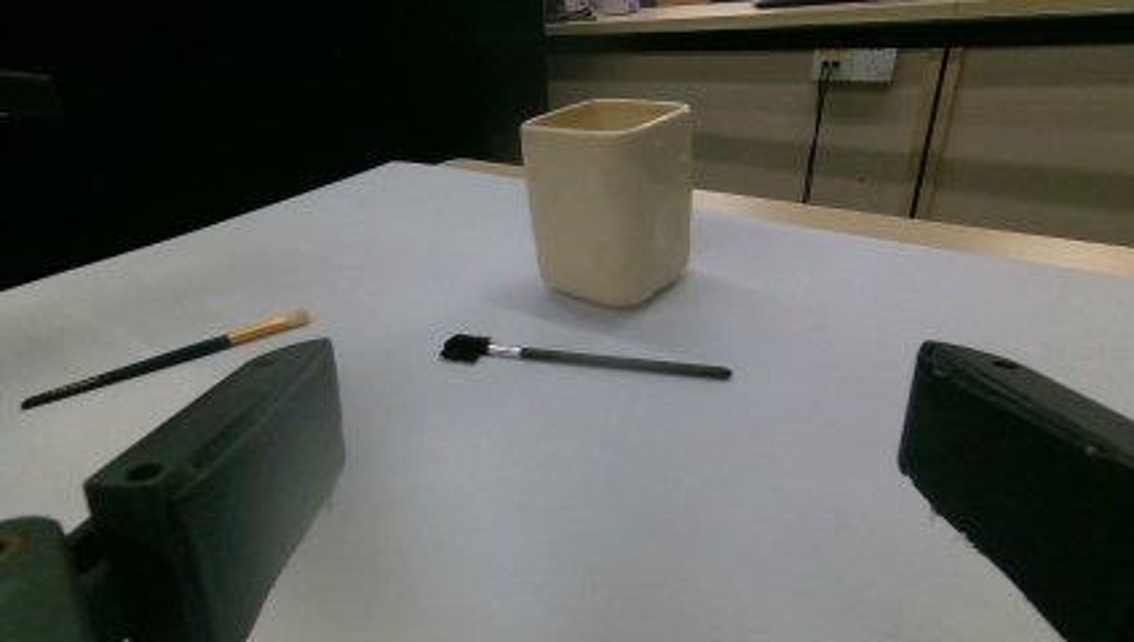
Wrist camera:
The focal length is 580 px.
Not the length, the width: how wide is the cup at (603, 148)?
Roughly 9.8 centimetres.
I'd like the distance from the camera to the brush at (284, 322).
38.1 centimetres from the camera.
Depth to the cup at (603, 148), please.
It's about 30.4 centimetres away.
